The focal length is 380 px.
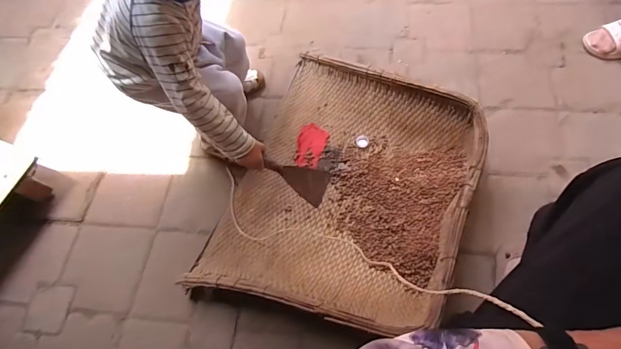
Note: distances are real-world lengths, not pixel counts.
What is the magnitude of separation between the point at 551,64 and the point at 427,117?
0.479 m

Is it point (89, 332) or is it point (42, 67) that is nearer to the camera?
point (89, 332)

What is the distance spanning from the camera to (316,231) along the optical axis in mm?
925

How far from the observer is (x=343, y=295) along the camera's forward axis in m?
0.803

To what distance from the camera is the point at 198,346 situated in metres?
0.895

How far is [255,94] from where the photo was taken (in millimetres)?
1135

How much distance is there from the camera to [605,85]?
103.8 centimetres

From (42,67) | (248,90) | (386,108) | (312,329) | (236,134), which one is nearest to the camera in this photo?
(236,134)

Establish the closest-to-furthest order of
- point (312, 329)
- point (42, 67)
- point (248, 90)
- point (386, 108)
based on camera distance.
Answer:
point (312, 329), point (386, 108), point (248, 90), point (42, 67)

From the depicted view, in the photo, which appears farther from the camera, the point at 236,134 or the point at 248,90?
the point at 248,90

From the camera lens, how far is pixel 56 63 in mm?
1402

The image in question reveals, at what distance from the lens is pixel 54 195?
1.084 meters

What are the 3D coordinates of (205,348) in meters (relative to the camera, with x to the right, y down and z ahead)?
(-0.229, 0.385, 0.895)

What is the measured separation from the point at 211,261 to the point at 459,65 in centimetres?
88.9

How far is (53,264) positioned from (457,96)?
1.072m

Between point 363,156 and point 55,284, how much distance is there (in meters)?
0.821

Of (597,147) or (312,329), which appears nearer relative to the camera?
(312,329)

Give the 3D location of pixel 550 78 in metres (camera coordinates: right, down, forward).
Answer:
(0.717, -0.287, 1.067)

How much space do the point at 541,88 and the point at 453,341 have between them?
0.991 metres

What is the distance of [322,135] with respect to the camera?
1.039 m

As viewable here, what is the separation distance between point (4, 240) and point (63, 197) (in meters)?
0.151

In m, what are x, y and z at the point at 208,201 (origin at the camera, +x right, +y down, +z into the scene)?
(-0.274, 0.072, 1.074)

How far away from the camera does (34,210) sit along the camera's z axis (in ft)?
3.445
